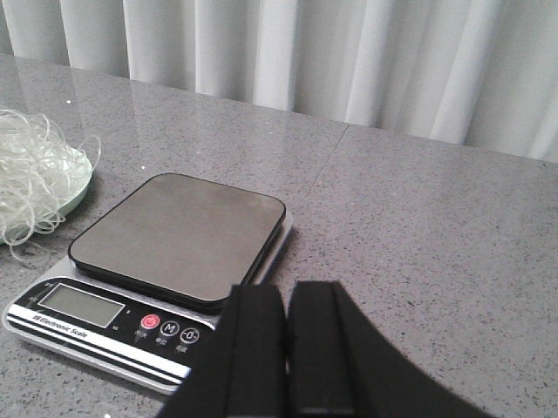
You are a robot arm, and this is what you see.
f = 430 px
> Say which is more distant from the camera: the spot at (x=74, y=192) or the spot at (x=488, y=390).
the spot at (x=74, y=192)
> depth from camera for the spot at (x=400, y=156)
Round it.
23 inches
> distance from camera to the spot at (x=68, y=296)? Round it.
12 inches
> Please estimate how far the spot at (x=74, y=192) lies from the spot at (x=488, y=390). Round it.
15 inches
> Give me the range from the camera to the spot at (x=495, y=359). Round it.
12 inches
